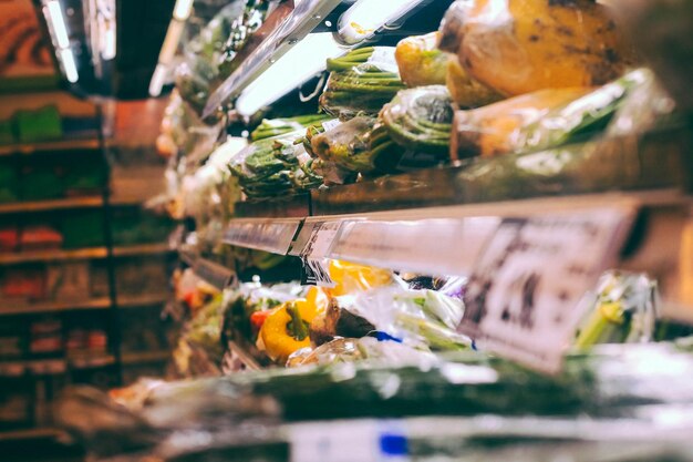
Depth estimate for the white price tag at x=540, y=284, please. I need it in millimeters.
1036 mm
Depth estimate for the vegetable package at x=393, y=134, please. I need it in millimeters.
1446 mm
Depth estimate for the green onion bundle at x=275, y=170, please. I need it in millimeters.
2201 mm
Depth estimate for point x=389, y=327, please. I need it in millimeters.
1756 mm
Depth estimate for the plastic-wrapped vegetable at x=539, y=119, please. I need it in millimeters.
1188 mm
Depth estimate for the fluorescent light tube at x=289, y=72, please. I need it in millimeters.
2136 mm
